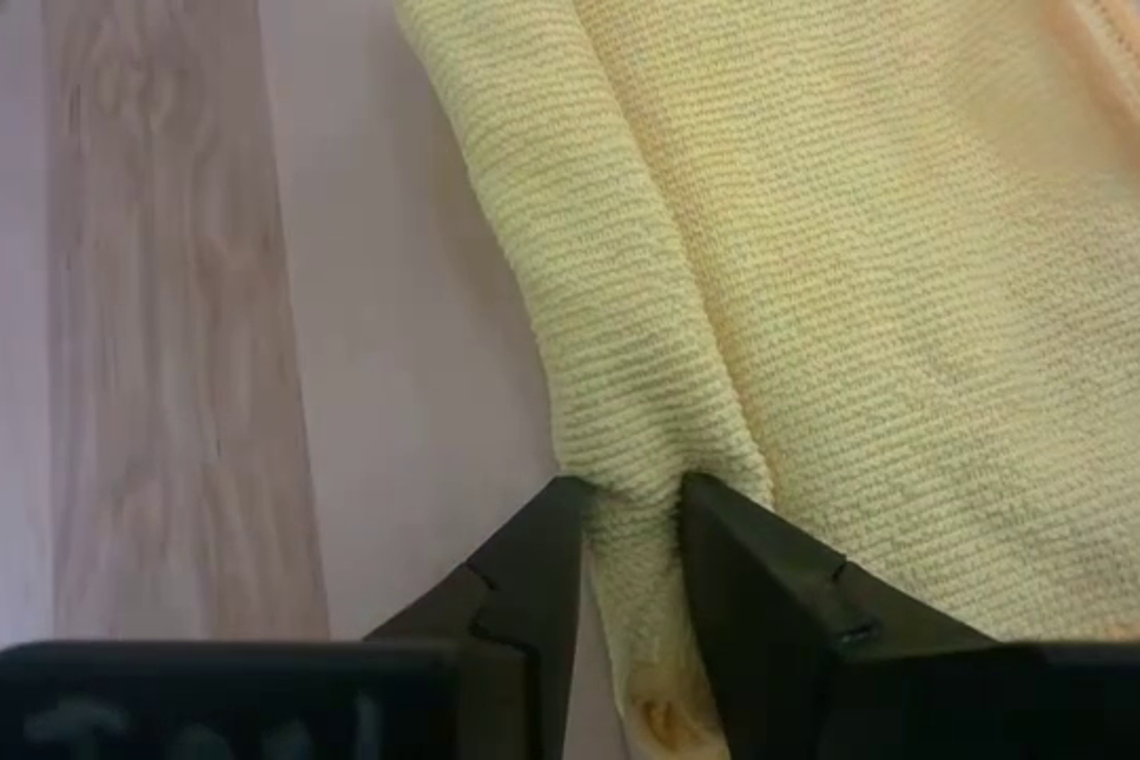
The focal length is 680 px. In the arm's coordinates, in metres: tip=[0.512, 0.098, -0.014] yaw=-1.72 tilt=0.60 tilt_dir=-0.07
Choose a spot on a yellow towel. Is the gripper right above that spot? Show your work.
Yellow towel: pixel (630, 454)
Going straight down, the gripper lands at: (632, 499)
Offset right in the image: about -0.001 m
Offset up in the image: about 0.005 m
Image right, in the arm's axes = (cos(yaw), sin(yaw)) = (cos(-1.72), sin(-1.72)) = (-0.149, -0.989)
Image up, in the arm's axes = (-sin(yaw), cos(yaw)) = (0.989, -0.149)
Move = offset right * image right + offset up * image up = -0.001 * (-0.149, -0.989) + 0.005 * (0.989, -0.149) = (0.005, 0.000) m
New position = tip + move = (0.512, 0.098) + (0.005, 0.000) = (0.517, 0.098) m
Distance to move = sqrt(0.005^2 + 0.000^2) = 0.005 m
Lined up (within 0.02 m)? 0.005 < 0.02, so yes
